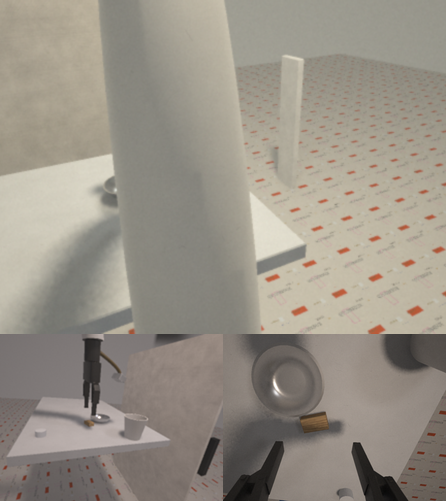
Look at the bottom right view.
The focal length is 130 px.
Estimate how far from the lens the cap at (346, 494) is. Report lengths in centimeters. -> About 27.2 cm.
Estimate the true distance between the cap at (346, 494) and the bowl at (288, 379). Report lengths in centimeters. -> About 24.8 cm.
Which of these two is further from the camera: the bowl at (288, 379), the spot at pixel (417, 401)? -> The spot at pixel (417, 401).
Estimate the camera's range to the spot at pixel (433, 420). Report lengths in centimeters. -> About 108.3 cm.
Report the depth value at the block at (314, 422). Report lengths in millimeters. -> About 197 mm.
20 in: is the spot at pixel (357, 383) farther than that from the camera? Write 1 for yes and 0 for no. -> 0
